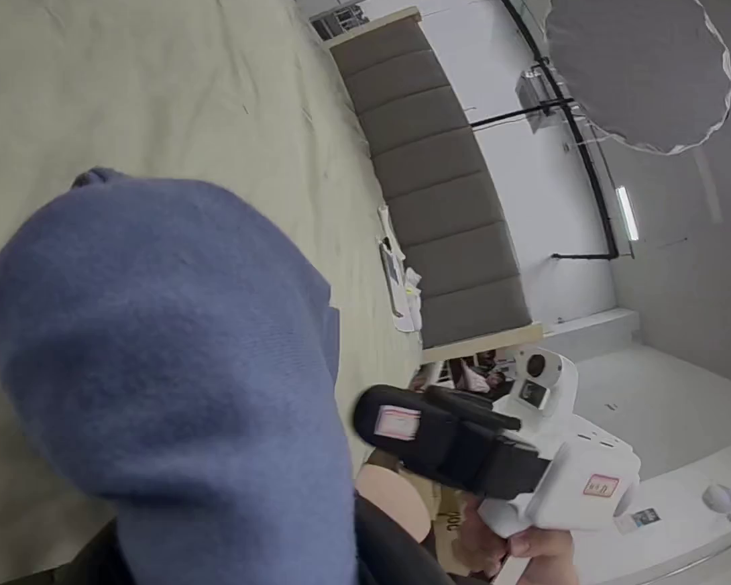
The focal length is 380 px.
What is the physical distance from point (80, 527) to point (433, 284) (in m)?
1.138

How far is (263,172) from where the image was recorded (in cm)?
30.9

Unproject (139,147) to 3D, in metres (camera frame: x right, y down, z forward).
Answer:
(-0.106, -0.074, 0.155)

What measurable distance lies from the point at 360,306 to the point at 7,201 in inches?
18.21

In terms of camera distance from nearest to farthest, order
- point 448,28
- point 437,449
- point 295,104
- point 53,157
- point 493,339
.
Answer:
point 53,157 < point 437,449 < point 295,104 < point 493,339 < point 448,28

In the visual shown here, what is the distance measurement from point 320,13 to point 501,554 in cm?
319.6

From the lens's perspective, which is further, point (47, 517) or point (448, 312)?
point (448, 312)

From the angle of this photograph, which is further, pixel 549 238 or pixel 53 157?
pixel 549 238

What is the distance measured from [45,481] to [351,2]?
125.29 inches

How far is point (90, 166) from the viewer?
4.78 inches

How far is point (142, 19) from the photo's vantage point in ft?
0.586

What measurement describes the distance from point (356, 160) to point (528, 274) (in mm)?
7437

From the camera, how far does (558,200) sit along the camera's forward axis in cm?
698.4

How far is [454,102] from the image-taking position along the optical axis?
3.806 ft

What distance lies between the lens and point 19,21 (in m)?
0.086

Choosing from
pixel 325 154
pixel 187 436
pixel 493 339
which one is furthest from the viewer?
pixel 493 339

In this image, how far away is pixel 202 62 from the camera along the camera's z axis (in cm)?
24.7

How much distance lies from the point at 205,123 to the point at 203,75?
55 millimetres

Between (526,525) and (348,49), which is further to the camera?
(348,49)

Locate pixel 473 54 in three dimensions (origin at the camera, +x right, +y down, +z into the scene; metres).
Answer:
(2.497, -4.789, 6.821)

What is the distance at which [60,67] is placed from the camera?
4.30 inches

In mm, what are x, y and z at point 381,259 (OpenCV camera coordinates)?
(36, -71, 847)

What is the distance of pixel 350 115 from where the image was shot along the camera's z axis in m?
1.059
